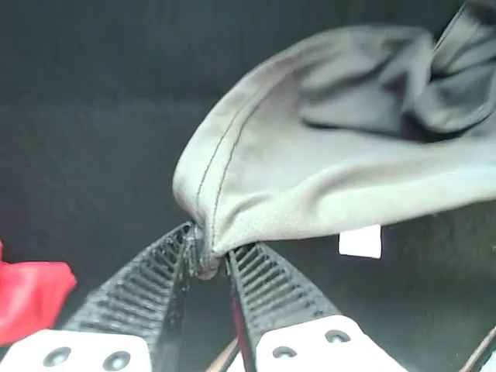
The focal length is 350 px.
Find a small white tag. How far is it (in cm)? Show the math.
Position in the image: (360, 241)
Edge pixels: (339, 241), (381, 241)
Size in the image = 381 - 339 = 42 px
Real size: about 3.2 cm
Distance = focal length * real size / size in the image = 350 * 3.2 / 42 = 26.7 cm
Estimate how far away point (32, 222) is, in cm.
32.0
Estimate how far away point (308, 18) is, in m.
0.29
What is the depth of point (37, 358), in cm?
6.8
